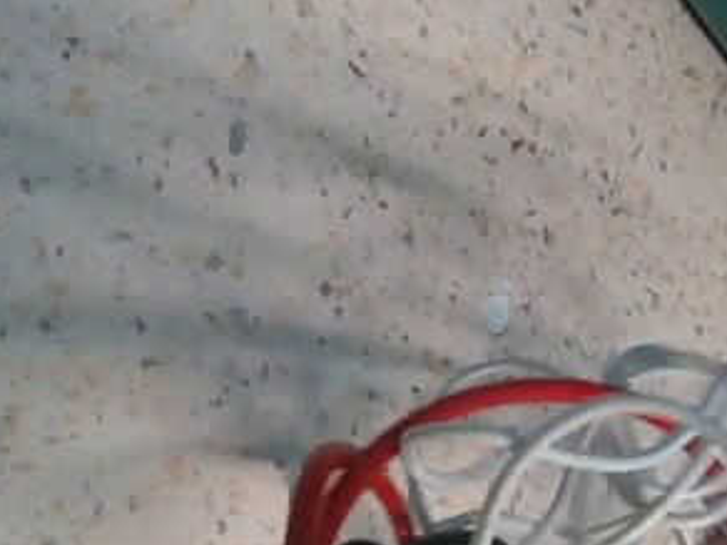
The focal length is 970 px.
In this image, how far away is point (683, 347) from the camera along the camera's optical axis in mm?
221

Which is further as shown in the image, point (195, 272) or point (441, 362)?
point (441, 362)

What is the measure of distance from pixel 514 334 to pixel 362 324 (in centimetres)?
3.7

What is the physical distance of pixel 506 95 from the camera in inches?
7.36

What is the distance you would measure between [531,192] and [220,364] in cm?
7.5

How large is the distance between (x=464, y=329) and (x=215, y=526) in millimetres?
60

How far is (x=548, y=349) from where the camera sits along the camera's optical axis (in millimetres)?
195

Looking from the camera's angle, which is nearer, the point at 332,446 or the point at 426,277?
the point at 332,446

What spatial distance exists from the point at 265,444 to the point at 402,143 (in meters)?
0.057

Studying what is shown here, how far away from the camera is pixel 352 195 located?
165 mm

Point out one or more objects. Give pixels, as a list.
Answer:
- thin red wire (332, 479)
- pale white wire (668, 441)

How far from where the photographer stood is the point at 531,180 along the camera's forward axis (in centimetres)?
19.1

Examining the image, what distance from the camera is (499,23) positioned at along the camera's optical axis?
186 mm

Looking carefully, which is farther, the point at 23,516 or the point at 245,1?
the point at 245,1

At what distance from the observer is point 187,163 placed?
14.6 centimetres

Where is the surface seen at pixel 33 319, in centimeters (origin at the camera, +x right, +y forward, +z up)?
(-4.6, 13.1, -0.7)

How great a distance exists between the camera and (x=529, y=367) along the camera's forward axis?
18.9 centimetres

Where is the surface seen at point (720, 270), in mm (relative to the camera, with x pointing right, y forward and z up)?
(81, 229, 0)
